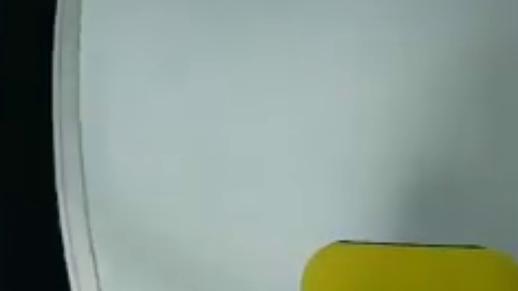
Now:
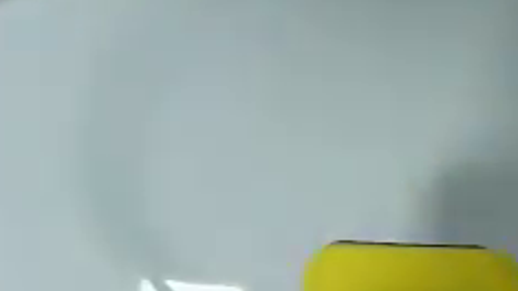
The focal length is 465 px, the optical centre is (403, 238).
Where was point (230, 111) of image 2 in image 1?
out of view
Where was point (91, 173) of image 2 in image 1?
out of view
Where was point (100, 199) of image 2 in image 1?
out of view
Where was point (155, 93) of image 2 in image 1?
out of view
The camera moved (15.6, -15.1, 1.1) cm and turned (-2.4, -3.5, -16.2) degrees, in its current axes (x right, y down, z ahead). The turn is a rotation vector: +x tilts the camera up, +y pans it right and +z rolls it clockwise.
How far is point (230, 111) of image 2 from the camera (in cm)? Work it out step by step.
In image 1: out of view, so can't triangulate
Depth ~ 18.3 cm
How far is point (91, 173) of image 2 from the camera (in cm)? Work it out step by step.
In image 1: out of view, so can't triangulate
Depth ~ 18.2 cm
